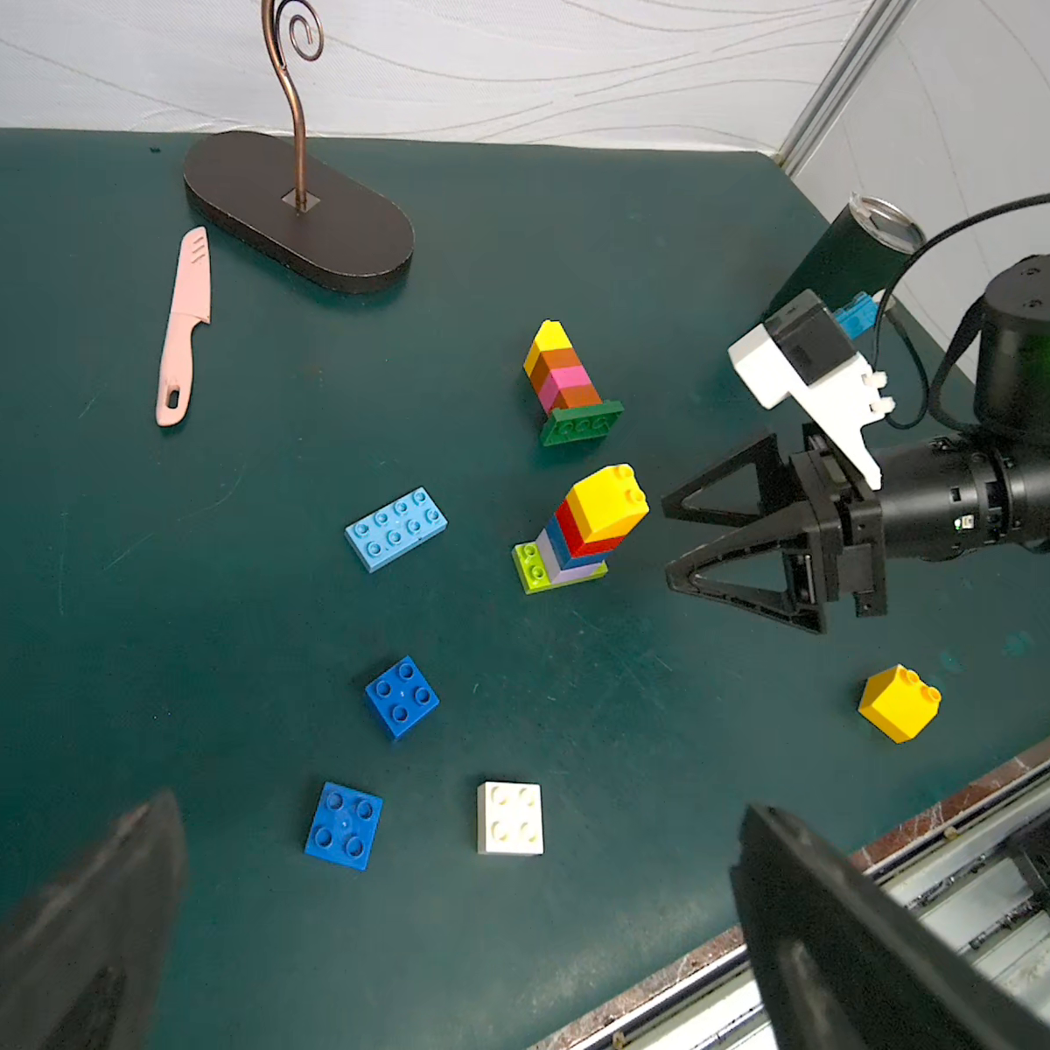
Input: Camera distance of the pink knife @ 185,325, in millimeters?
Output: 445 millimeters
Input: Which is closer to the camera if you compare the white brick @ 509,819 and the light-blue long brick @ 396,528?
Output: the white brick
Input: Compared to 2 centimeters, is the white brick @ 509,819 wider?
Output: yes
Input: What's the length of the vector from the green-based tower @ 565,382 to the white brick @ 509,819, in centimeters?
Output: 29 centimeters
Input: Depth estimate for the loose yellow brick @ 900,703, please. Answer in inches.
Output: 16 inches
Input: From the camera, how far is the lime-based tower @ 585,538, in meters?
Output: 0.35 meters
